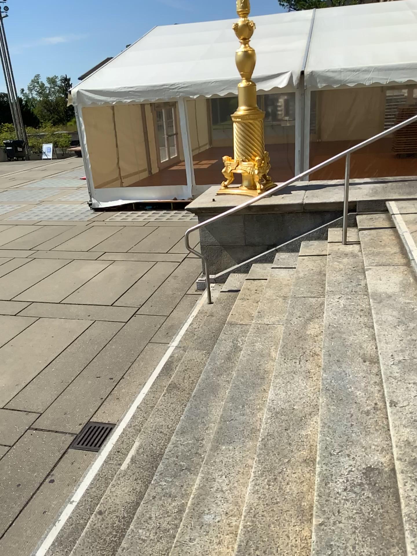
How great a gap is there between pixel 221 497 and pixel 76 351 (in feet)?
9.54

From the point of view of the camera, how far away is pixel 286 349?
3.31 metres

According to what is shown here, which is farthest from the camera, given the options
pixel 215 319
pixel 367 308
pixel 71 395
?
pixel 215 319

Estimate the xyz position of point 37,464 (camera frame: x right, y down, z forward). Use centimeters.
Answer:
(-123, 139, 332)

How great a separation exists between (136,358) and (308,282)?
5.95 feet

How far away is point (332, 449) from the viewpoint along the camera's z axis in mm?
2094

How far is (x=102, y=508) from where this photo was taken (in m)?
2.65

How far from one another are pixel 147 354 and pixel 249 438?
208 cm

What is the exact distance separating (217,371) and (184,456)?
37.3 inches

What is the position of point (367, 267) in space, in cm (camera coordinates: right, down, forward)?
(137, -4, 396)

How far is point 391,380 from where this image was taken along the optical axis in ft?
7.76

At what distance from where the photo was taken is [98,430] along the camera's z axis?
357 centimetres

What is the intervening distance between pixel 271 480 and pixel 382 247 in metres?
2.88

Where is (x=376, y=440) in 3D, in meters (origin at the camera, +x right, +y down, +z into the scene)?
(0.77, 0.77, 2.11)

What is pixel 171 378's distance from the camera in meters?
3.84

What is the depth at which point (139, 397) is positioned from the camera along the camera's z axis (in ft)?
12.2

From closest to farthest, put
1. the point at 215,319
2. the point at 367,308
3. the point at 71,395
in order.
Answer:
the point at 367,308
the point at 71,395
the point at 215,319

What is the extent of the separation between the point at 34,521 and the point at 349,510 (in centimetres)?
199

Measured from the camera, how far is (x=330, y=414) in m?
2.34

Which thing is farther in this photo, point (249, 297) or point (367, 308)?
point (249, 297)

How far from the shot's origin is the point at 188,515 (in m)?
2.20

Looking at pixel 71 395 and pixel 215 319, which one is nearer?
pixel 71 395
